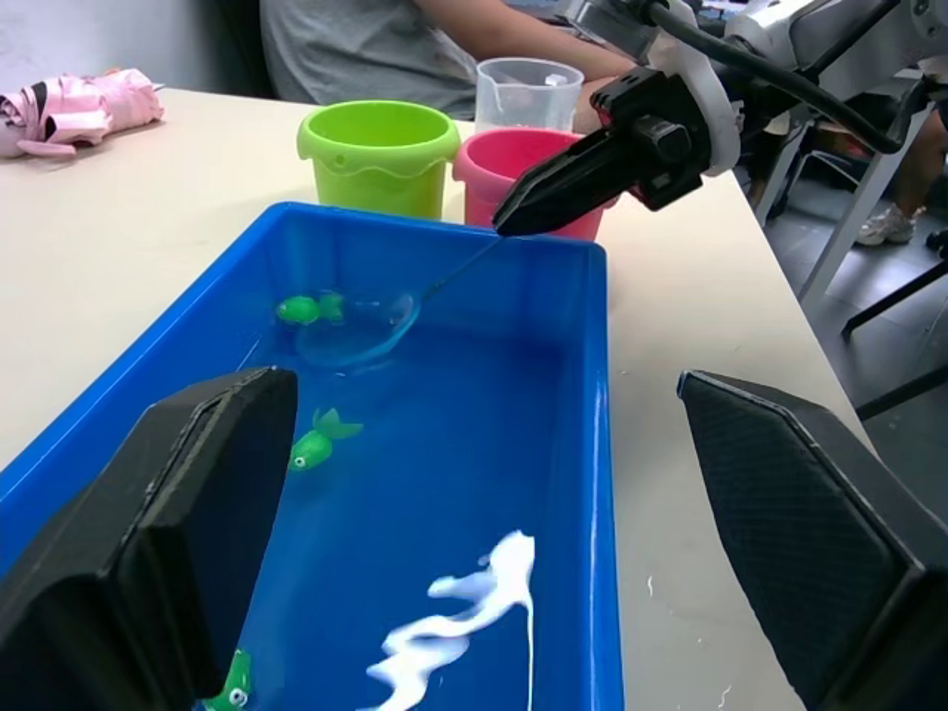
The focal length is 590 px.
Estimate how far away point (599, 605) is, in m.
0.160
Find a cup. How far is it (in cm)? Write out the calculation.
Position in the image: (522, 92)
Opposite edges: (477, 94), (578, 94)
Span in pixels = 578 − 477 = 101 px
Actual span ≈ 9.8 cm
Distance = focal length × actual span / span in pixels = 590 × 9.8 / 101 = 57.2 cm
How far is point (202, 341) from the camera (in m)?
0.275
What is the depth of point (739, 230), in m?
0.552
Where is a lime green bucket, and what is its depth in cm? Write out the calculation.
Position in the image: (379, 154)
Opposite edges: (298, 144), (445, 164)
Span in pixels = √((445 − 298)² + (164 − 144)²) = 148 px
Actual span ≈ 10.7 cm
Distance = focal length × actual span / span in pixels = 590 × 10.7 / 148 = 42.7 cm
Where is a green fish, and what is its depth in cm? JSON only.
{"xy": [314, 448], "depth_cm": 27.0}
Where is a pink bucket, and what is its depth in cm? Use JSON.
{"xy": [508, 147], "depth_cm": 45.4}
